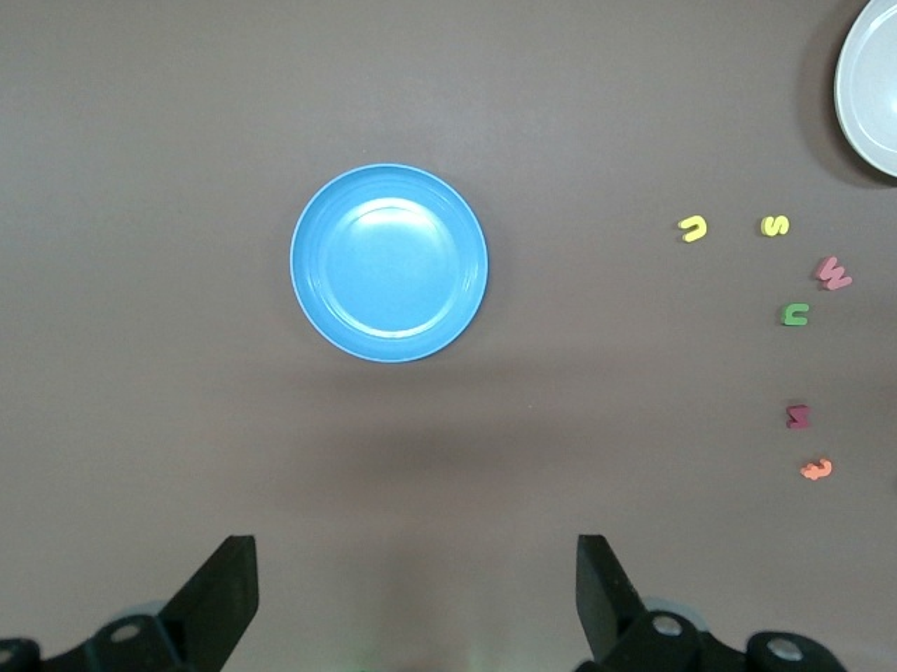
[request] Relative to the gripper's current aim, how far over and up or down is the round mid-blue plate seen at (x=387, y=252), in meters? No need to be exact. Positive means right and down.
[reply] (-0.06, -0.12)
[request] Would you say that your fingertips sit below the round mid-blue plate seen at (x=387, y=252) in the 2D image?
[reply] yes
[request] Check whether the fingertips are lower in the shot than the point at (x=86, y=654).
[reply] no
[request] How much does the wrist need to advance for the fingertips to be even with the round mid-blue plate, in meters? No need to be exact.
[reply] 0.41
